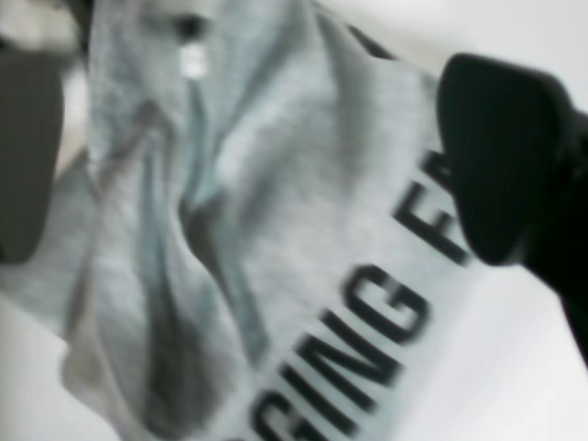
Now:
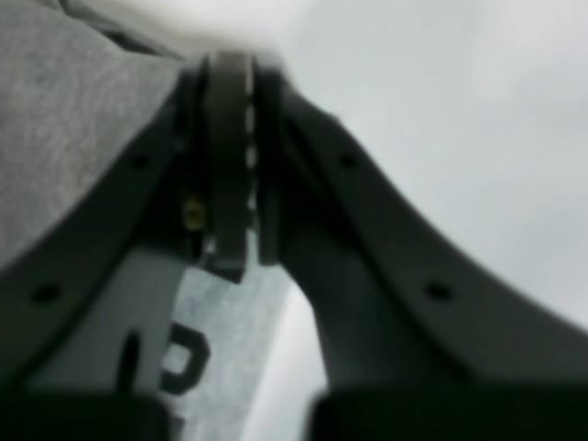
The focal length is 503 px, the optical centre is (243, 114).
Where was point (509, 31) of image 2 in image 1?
out of view
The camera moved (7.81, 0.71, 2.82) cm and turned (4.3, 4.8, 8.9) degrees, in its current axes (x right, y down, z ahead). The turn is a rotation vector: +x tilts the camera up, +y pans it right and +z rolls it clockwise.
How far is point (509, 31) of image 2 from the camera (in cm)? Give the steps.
In image 1: out of view, so can't triangulate
Estimated depth ≈ 23.0 cm
